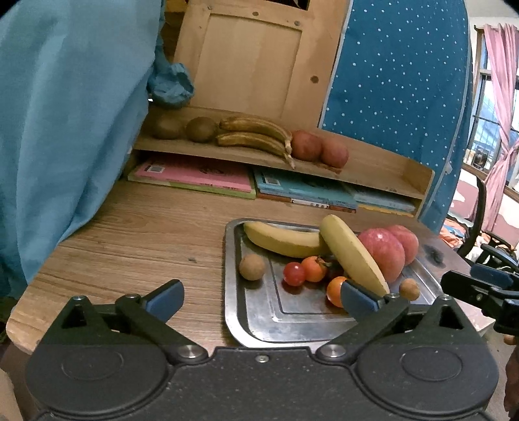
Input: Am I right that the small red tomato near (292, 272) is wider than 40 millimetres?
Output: No
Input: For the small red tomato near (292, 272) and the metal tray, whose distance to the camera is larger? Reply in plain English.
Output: Ranking the small red tomato near (292, 272) and the metal tray by depth, the farther comes out as the small red tomato.
